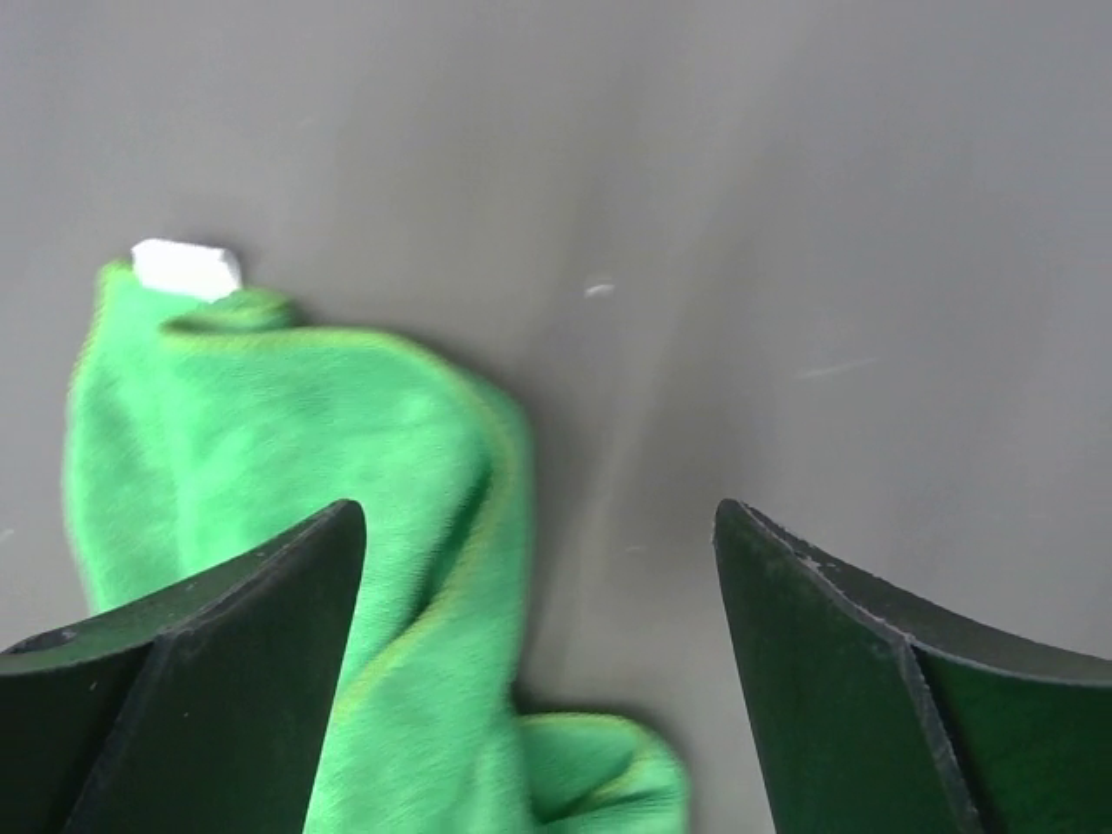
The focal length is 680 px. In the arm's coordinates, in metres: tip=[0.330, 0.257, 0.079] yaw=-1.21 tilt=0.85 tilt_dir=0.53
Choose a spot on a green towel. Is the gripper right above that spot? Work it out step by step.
Green towel: pixel (226, 417)
Spot straight below the gripper: (579, 480)
Error right in the image ≈ -0.108 m
Error up in the image ≈ 0.018 m
Image right, in the arm's axes = (cos(yaw), sin(yaw)) = (cos(-1.21), sin(-1.21)) = (0.353, -0.936)
Image up, in the arm's axes = (-sin(yaw), cos(yaw)) = (0.936, 0.353)
Move = error right · image right + error up · image up = -0.108 · (0.353, -0.936) + 0.018 · (0.936, 0.353) = (-0.021, 0.107) m
New position = tip + move = (0.330, 0.257) + (-0.021, 0.107) = (0.309, 0.364) m
Length of the move = √((-0.021)² + 0.107²) = 0.109 m
Lined up (within 0.02 m)? 0.109 ≥ 0.02, so no
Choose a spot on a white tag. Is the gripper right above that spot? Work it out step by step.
White tag: pixel (176, 268)
Spot straight below the gripper: (579, 480)
Error right in the image ≈ -0.130 m
Error up in the image ≈ 0.066 m
Image right, in the arm's axes = (cos(yaw), sin(yaw)) = (cos(-1.21), sin(-1.21)) = (0.353, -0.936)
Image up, in the arm's axes = (-sin(yaw), cos(yaw)) = (0.936, 0.353)
Move = error right · image right + error up · image up = -0.130 · (0.353, -0.936) + 0.066 · (0.936, 0.353) = (0.016, 0.145) m
New position = tip + move = (0.330, 0.257) + (0.016, 0.145) = (0.346, 0.402) m
Length of the move = √(0.016² + 0.145²) = 0.146 m
Lined up (within 0.02 m)? 0.146 ≥ 0.02, so no
